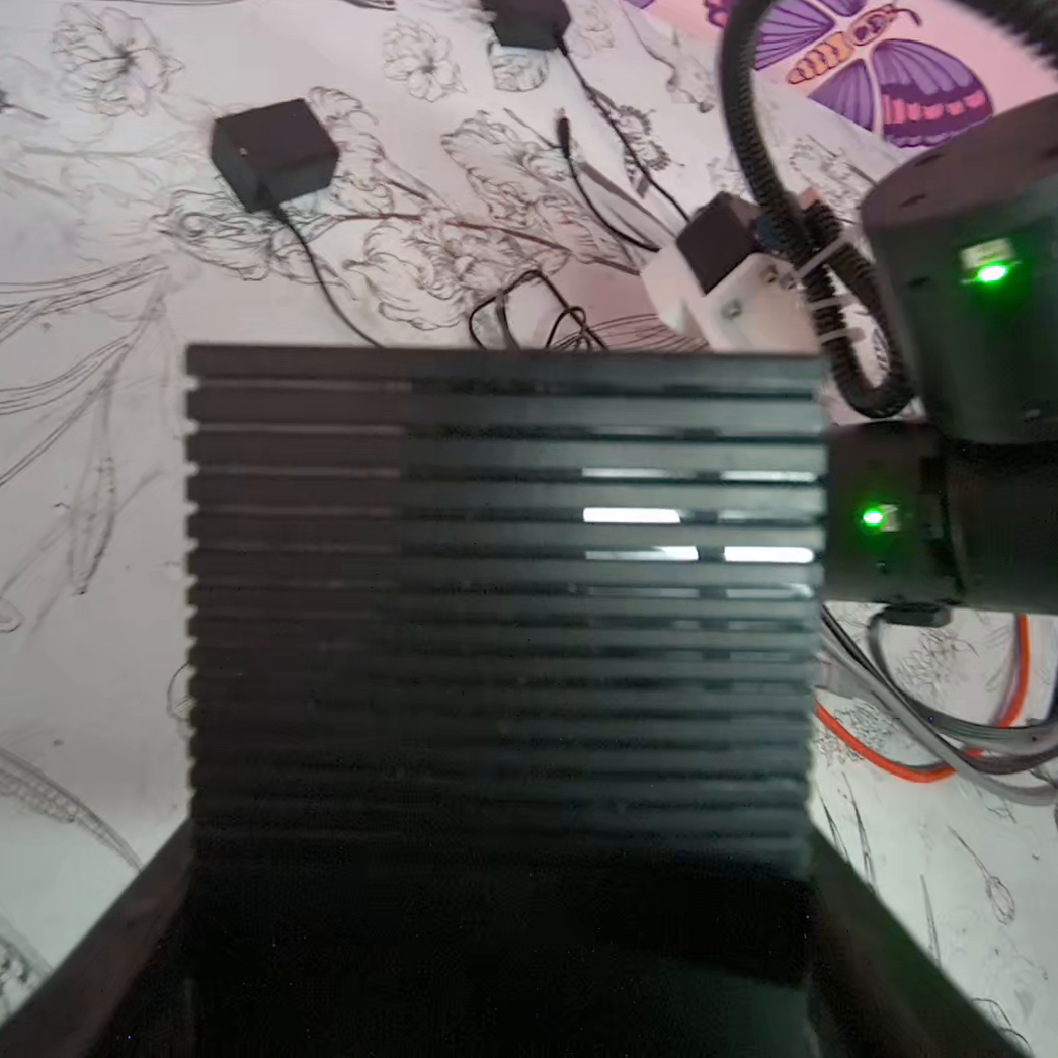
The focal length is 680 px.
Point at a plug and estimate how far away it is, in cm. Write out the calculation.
Position in the image: (525, 9)
Edge pixels: (481, 5), (570, 20)
Size in the image = sqrt((570 - 481)^2 + (20 - 5)^2) = 90 px
Real size ≈ 6.2 cm
Distance from the camera = focal length * real size / size in the image = 680 * 6.2 / 90 = 46.8 cm
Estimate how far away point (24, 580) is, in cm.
23.5
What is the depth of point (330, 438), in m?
0.071
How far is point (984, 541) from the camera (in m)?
0.179
